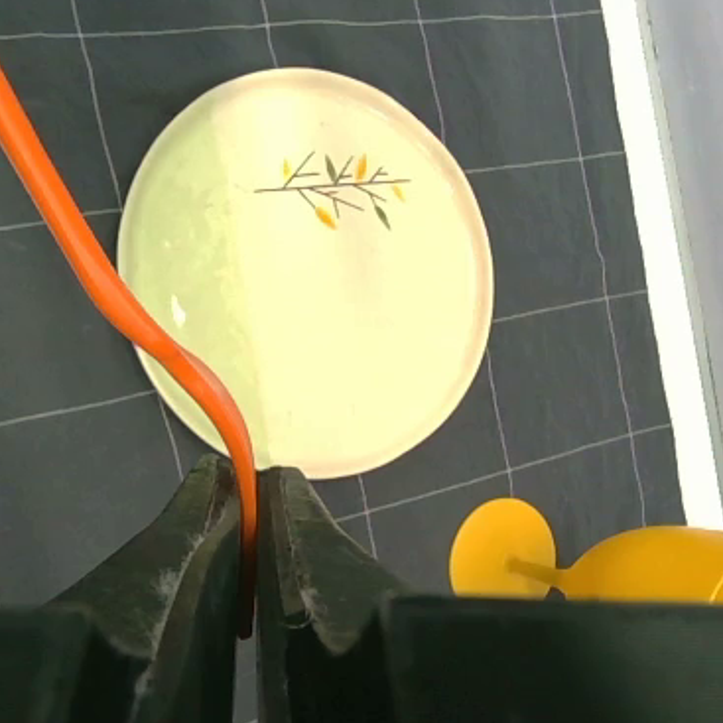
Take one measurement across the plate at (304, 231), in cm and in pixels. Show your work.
Physical size ≈ 21.2 cm
Edge pixels: (200, 96), (439, 427)
Apparent size = √((439 − 200)² + (427 − 96)²) = 408 px
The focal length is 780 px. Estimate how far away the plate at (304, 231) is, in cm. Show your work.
Depth = focal length × physical size / apparent size = 780 × 21.2 / 408 = 40.5 cm
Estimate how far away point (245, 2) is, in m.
0.40
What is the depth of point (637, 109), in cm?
49.3
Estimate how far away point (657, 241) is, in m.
0.50
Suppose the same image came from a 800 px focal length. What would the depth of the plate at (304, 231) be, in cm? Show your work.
Depth = focal length × physical size / apparent size = 800 × 21.2 / 408 = 41.6 cm
